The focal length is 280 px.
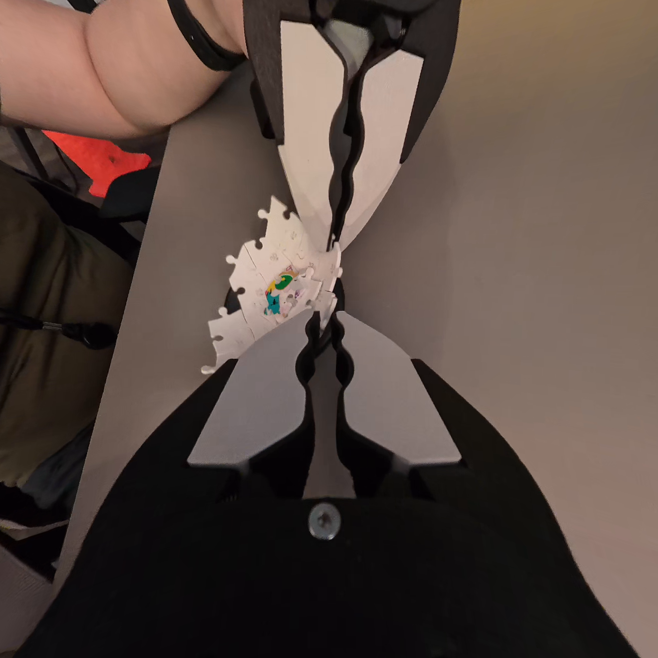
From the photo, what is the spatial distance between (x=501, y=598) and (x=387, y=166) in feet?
0.515

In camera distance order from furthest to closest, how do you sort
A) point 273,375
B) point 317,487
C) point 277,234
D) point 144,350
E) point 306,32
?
point 144,350, point 277,234, point 317,487, point 306,32, point 273,375

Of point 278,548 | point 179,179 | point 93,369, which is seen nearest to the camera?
point 278,548

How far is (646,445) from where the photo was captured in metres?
0.122

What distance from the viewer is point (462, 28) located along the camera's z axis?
219mm

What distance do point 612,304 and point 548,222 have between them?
5.6 centimetres

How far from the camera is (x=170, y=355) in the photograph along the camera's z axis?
0.681 ft

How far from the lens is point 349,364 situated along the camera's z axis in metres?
0.094

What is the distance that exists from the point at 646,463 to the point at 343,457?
0.144 m

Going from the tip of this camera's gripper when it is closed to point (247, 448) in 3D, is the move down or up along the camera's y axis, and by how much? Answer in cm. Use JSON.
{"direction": "down", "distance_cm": 3.6}

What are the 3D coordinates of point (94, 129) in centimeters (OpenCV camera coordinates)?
(-25.7, -21.9, 30.2)

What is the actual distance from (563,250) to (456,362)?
3.42 inches

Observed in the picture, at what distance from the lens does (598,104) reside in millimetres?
172

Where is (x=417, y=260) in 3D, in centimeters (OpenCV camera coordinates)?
(5.6, -4.4, 17.6)

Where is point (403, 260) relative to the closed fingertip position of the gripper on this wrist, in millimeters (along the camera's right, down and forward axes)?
(50, -37, 33)

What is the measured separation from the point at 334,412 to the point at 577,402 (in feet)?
0.396

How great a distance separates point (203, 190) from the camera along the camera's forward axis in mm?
249

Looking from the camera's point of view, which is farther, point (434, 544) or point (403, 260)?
point (403, 260)

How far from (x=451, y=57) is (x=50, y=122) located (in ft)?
1.271

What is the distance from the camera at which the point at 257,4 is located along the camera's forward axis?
103 mm

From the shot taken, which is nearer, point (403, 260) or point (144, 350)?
point (403, 260)

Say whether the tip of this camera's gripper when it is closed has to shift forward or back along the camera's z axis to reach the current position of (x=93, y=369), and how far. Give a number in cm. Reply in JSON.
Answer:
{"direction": "forward", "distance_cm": 18.6}

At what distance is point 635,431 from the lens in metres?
0.124

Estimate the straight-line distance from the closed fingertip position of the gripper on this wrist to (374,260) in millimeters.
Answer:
64

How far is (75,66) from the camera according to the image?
261 mm

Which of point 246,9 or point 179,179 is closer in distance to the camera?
point 246,9

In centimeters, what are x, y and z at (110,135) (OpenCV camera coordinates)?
(-25.0, -22.0, 31.5)
